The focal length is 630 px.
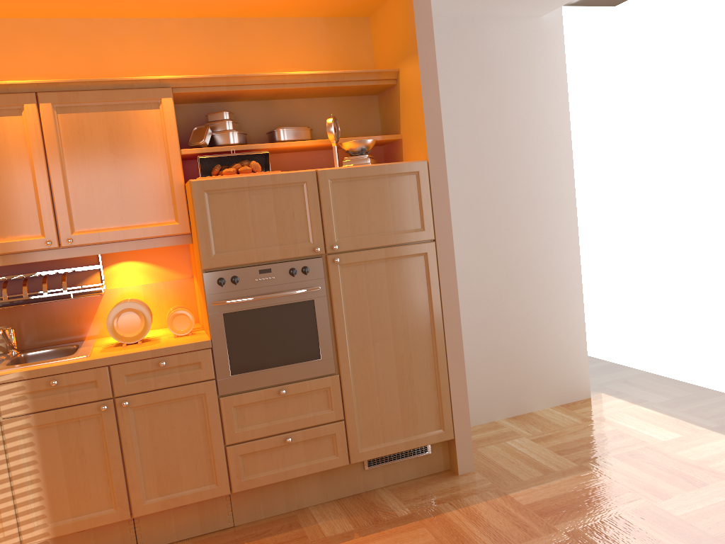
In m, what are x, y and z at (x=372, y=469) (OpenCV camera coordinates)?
(0.05, 1.05, 3.33)

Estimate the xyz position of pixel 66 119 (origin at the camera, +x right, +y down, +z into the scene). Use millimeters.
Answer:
(-1375, -708, 2914)

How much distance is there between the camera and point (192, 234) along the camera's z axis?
3.07m

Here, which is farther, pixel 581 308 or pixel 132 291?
pixel 581 308

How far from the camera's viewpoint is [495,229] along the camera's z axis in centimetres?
408

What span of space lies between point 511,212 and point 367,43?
1406 millimetres

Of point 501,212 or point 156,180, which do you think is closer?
point 156,180

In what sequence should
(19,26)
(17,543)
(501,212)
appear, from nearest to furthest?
(17,543) → (19,26) → (501,212)

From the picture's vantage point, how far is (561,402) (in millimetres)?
4329

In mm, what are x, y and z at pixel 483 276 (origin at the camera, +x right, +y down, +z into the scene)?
(787, 30, 4069)

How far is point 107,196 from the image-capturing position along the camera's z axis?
118 inches

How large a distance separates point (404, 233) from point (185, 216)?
3.61 feet

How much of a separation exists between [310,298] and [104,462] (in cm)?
118

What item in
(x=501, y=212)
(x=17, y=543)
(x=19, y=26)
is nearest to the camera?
(x=17, y=543)

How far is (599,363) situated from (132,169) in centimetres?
398

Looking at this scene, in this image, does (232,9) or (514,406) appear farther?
(514,406)

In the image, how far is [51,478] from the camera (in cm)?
273

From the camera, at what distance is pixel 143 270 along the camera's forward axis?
133 inches

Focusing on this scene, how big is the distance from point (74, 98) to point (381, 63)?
5.46 ft

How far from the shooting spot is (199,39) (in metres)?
3.40

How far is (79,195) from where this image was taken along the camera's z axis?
2953 millimetres

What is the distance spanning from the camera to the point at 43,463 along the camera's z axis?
8.92 ft

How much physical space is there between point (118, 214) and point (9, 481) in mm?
1261
